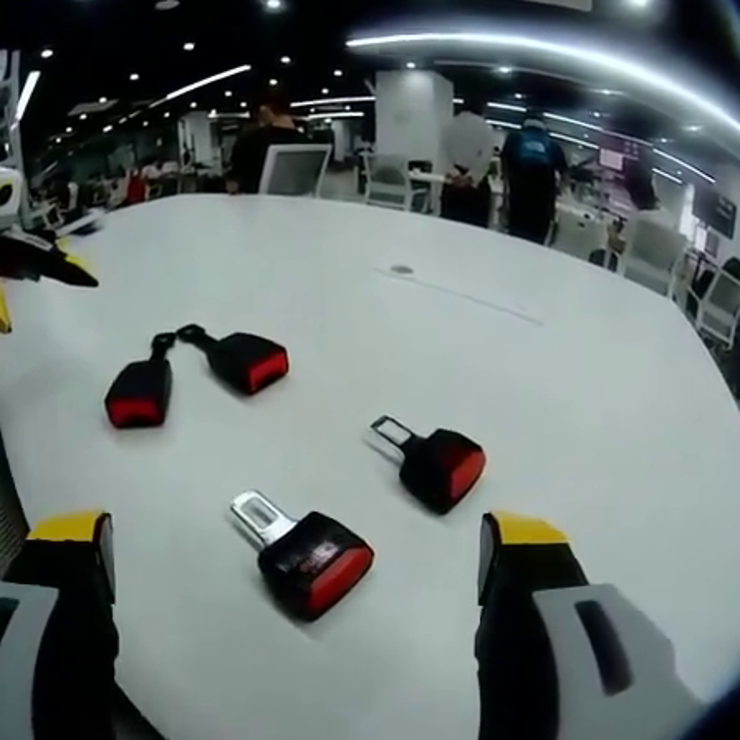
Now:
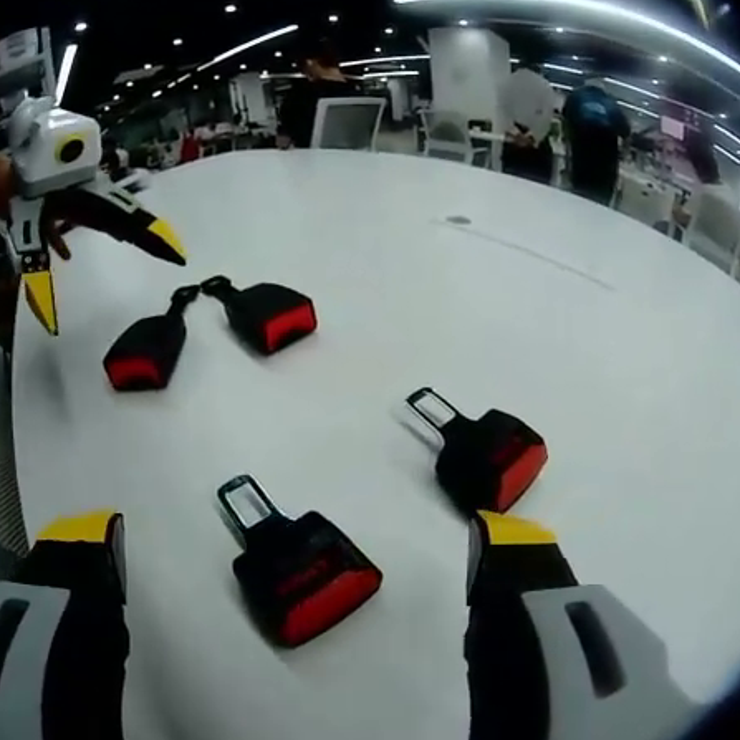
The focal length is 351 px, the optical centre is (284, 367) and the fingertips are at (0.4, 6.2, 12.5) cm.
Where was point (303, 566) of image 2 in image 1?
[313, 552]
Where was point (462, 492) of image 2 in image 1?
[423, 492]
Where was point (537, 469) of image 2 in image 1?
[479, 470]
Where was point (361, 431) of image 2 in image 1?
[338, 453]
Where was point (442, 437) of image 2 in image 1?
[402, 453]
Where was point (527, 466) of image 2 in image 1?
[470, 467]
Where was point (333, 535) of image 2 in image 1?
[334, 527]
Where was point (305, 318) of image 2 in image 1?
[281, 363]
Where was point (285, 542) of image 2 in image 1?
[294, 538]
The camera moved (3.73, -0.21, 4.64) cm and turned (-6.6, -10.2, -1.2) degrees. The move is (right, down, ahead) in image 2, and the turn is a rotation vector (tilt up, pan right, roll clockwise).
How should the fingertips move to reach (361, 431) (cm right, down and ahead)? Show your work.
In image 1: (338, 453)
Lens distortion: small
With the camera's turn undone = (338, 453) rotated by (6.6, 10.2, 1.2) degrees = (401, 416)
Shift in x = 401 - 361 = 40 px
Pixels from centre = 401 - 284 = 117 px
Depth = (focal length * move right - pixels from centre * move ahead) / shift = (351 * 3.73 - 117 * 4.64) / 40 = (1309.23 - 542.88) / 40 = 766.35 / 40 = 19.2 cm
Right of the camera ≈ 4.4 cm
Down from the camera ≈ 3.6 cm
Offset = (right, down, depth) - fingertips = (4.4, 3.6, 19.2) - (0.4, 6.2, 12.5) = (4.0, -2.6, 6.7) cm
Between the fingers? no
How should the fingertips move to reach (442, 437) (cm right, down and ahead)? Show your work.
In image 1: (402, 453)
Lens distortion: too large to triangulate
Estimated depth ≈ 17.1 cm
Right of the camera ≈ 8.5 cm
Down from the camera ≈ 3.8 cm
Offset = (right, down, depth) - fingertips = (8.5, 3.8, 17.1) - (0.4, 6.2, 12.5) = (8.1, -2.4, 4.6) cm
Between the fingers? no
